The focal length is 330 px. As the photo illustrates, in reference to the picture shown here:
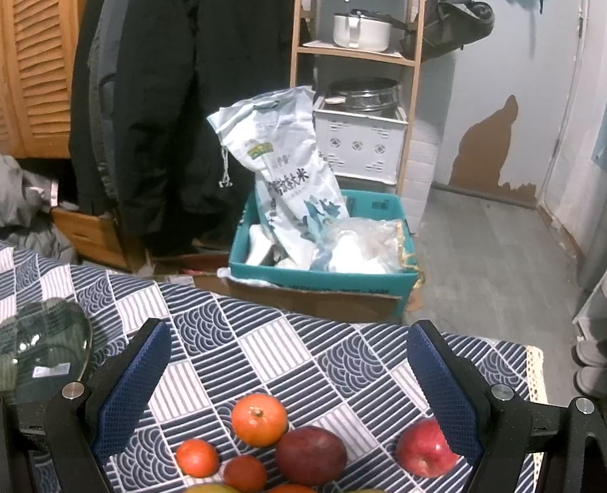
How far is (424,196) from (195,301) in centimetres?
95.7

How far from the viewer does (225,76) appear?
574 millimetres

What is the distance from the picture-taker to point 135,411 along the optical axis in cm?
7.9

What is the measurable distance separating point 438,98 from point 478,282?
2.183ft

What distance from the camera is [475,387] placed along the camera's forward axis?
76 mm

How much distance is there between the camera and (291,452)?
0.918ft

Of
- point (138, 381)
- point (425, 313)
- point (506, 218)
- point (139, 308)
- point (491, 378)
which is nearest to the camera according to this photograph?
point (138, 381)

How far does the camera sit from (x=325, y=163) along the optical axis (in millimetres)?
696

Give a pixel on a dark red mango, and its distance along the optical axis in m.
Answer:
(311,456), 0.275 m

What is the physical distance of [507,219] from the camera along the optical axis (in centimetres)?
142.8

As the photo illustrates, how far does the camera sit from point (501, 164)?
4.753 feet

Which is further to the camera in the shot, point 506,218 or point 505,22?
point 506,218

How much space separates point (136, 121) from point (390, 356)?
58.8cm

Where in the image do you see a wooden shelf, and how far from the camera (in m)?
(357, 53), 0.646 m

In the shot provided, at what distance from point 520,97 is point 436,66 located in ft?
2.39

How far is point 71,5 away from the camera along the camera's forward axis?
46.4 centimetres

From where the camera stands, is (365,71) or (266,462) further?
(365,71)

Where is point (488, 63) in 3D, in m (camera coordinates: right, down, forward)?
(0.865, -0.829, 1.162)

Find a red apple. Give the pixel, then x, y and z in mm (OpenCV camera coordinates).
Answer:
(426, 448), at (128, 208, 273)

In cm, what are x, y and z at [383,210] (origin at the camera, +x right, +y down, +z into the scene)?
(19.4, -8.5, 77.1)
